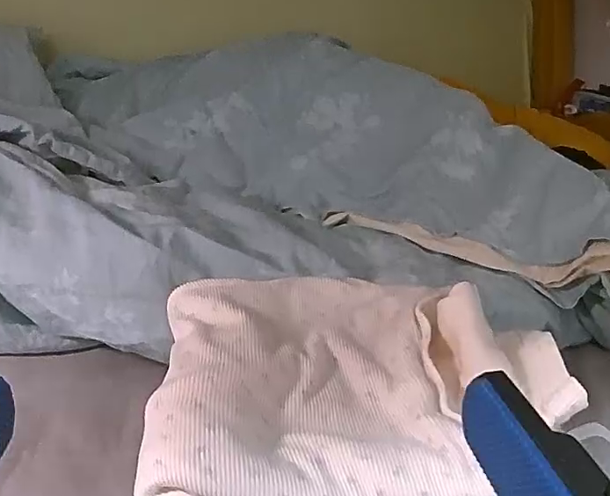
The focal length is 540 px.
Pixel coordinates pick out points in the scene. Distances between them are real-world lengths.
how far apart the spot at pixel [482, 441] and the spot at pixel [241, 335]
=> 19.7 cm
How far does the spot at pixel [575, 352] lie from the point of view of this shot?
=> 44.6 cm
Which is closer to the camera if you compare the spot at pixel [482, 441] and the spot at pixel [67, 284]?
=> the spot at pixel [482, 441]
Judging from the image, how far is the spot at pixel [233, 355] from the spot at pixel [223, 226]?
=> 15.0 cm
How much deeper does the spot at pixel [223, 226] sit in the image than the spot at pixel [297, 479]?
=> 18.7 cm
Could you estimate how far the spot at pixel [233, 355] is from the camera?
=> 27.4 cm
